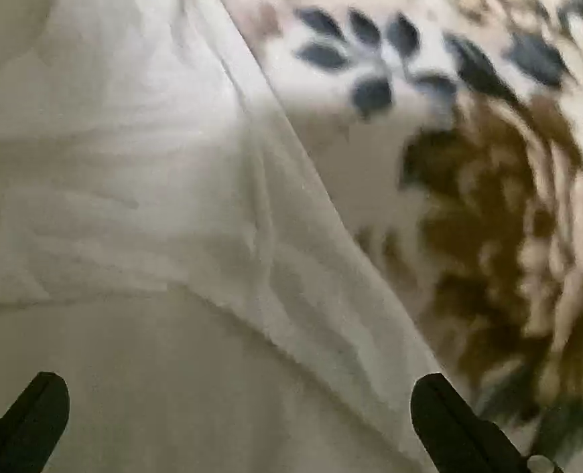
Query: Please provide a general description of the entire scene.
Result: A piece of plain, pale fabric with visible seams and creases covers much of the view. It lies on a cloth with a floral pattern in brown and dark blue on a light background. Two dark, rounded shapes, probably the tips of a gripper, appear at the lower left and lower right edges.
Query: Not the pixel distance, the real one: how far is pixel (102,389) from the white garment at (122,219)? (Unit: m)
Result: 0.086 meters.
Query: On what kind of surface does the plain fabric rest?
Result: A patterned floral cloth
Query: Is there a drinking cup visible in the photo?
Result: No, there is no drinking cup visible in the photo.
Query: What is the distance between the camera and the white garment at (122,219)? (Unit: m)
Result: 0.191 meters.
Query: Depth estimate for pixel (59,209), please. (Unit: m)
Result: 0.189 meters.
